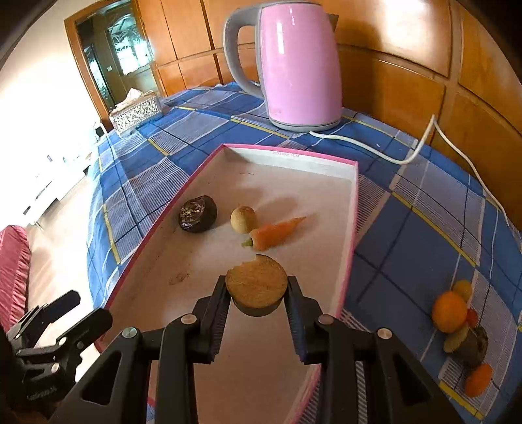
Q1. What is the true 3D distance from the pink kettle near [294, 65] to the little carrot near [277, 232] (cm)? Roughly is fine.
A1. 25

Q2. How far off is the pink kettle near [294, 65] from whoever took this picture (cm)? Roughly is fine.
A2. 22

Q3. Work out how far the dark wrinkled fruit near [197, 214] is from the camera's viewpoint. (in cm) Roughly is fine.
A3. 20

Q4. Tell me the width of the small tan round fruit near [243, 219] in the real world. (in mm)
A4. 25

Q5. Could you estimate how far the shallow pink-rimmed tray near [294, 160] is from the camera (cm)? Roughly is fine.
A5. 24

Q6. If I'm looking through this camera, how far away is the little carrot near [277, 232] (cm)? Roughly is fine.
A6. 18

